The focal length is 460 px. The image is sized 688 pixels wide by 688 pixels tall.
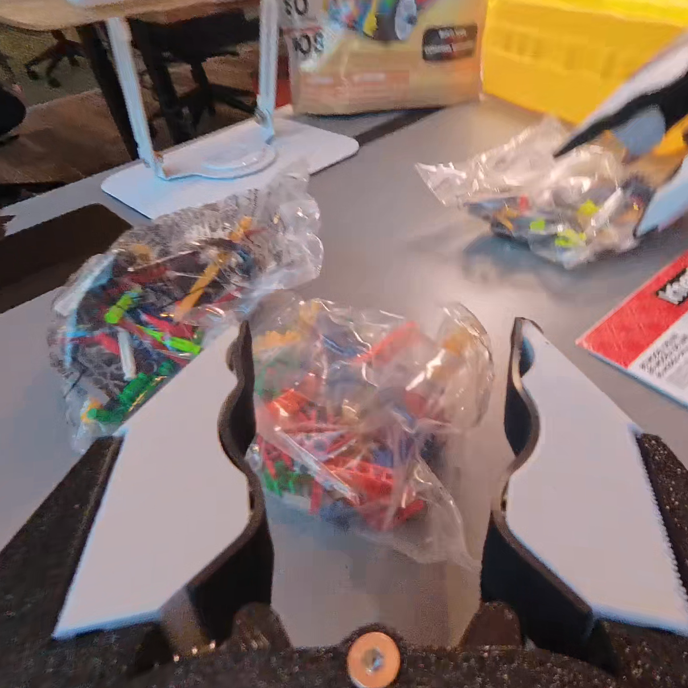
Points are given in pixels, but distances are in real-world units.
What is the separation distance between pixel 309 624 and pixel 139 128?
0.430m

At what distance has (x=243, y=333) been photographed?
12.6 centimetres

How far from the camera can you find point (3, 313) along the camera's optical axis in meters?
0.349

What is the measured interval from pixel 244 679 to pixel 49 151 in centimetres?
321.9

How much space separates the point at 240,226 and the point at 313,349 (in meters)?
0.120

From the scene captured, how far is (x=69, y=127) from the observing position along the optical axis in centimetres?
294.3

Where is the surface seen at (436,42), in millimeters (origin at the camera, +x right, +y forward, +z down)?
(108, 526, -333)

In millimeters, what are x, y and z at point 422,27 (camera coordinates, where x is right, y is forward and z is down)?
(91, 518, -343)

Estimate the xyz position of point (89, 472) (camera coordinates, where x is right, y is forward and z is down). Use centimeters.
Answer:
(-4.4, 8.5, 2.3)

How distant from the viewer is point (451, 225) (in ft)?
1.215

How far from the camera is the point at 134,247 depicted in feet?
0.797

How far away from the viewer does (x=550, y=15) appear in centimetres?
46.2

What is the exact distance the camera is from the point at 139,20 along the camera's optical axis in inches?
67.15

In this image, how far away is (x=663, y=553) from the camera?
0.062 meters

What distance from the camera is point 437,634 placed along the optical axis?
161mm

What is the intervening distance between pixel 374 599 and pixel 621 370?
0.178 meters
